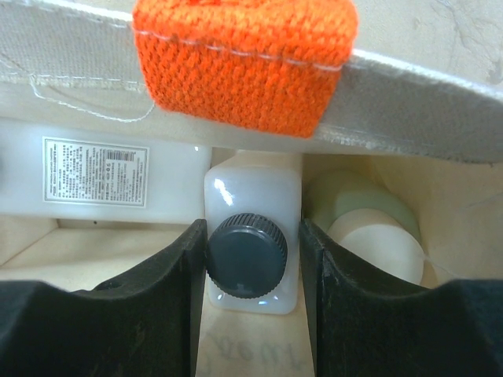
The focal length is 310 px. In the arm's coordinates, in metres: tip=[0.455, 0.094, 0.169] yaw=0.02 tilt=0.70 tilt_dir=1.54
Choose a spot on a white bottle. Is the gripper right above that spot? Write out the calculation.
White bottle: pixel (254, 188)
Spot straight below the gripper: (254, 225)
Error right in the image ≈ -0.001 m
Error up in the image ≈ 0.019 m
Image right, in the arm's axes = (cos(yaw), sin(yaw)) = (cos(0.02), sin(0.02)) = (1.000, 0.020)
Image up, in the arm's axes = (-sin(yaw), cos(yaw)) = (-0.020, 1.000)
Move = error right * image right + error up * image up = -0.001 * (1.000, 0.020) + 0.019 * (-0.020, 1.000) = (-0.001, 0.019) m
Goal = tip + move = (0.455, 0.094) + (-0.001, 0.019) = (0.454, 0.113) m
Length of the move = sqrt((-0.001)^2 + 0.019^2) = 0.019 m
Lined up (within 0.02 m)? 0.019 < 0.02, so yes
